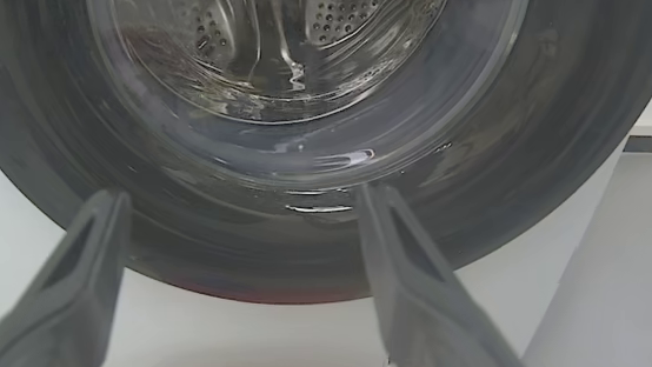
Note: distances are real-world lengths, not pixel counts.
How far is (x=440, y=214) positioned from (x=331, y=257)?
0.093 m

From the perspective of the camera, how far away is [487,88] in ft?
1.439

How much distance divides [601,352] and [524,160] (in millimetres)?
516

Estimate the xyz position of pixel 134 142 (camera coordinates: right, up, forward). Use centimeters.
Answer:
(-14.7, 3.1, 42.7)

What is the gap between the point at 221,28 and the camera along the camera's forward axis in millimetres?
446

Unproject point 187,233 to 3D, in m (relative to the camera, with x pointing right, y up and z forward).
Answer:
(-0.110, -0.039, 0.449)

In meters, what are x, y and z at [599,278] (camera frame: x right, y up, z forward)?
(0.437, -0.152, 0.974)

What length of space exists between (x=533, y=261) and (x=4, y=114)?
0.499 meters

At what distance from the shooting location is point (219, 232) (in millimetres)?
455

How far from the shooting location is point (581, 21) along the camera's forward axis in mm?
401

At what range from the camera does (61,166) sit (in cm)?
40.3

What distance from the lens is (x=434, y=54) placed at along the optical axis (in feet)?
1.617

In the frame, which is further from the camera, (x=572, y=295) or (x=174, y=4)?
(x=572, y=295)

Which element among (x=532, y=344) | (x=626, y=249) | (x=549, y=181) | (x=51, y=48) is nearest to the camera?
(x=51, y=48)

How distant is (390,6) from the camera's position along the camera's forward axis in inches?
18.15

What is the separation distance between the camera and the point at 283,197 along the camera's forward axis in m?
0.462

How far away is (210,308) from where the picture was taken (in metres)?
0.553

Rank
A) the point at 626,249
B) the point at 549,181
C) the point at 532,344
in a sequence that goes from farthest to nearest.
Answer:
the point at 626,249 → the point at 532,344 → the point at 549,181

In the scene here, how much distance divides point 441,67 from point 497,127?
0.250ft

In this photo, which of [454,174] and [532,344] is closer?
[454,174]

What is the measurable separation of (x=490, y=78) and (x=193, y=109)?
0.764ft

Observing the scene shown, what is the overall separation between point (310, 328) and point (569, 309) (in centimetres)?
48.5

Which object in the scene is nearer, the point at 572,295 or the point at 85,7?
the point at 85,7
